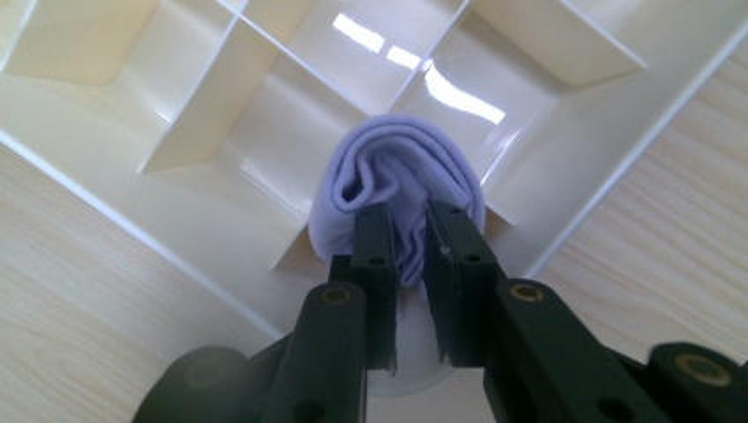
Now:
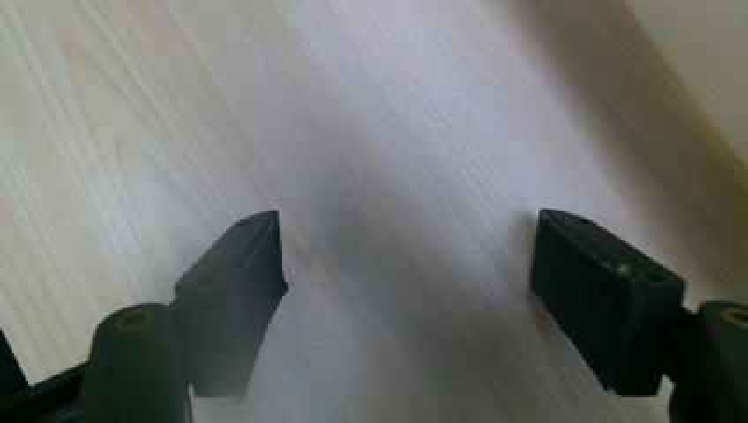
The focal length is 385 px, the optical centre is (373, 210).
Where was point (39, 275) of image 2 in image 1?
out of view
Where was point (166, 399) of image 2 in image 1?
on the gripper
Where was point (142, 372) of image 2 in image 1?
on the gripper
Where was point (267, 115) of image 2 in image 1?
out of view
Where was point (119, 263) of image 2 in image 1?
out of view
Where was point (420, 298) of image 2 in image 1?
[104, 290]
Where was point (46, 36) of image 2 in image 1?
out of view
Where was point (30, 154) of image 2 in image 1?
out of view
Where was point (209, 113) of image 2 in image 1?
out of view
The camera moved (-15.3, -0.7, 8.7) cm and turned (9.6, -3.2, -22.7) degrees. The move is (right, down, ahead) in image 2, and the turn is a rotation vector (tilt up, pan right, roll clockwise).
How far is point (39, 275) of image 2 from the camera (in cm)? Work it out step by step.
In image 1: out of view, so can't triangulate
Estimated depth ≈ 12.8 cm
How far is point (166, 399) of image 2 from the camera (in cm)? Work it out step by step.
In image 1: it moves with the camera, so can't triangulate
Estimated depth ≈ 5.0 cm
